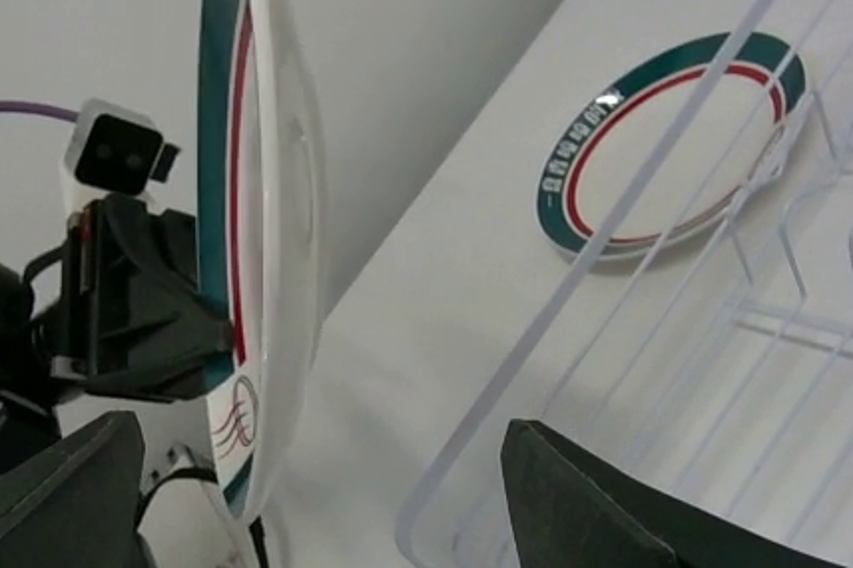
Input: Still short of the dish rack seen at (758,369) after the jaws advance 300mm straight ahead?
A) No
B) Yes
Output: A
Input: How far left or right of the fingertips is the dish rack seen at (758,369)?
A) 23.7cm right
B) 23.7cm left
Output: A
